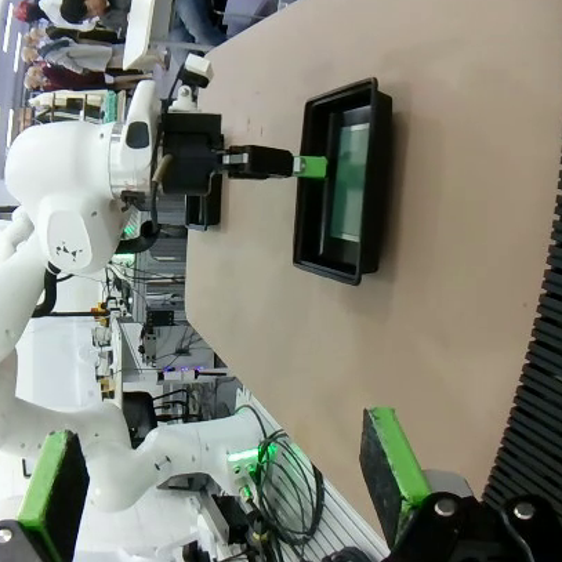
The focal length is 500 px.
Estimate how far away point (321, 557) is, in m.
0.856
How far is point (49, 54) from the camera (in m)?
4.982
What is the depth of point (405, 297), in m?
0.443
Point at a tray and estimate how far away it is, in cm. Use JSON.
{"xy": [309, 192], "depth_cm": 54.7}
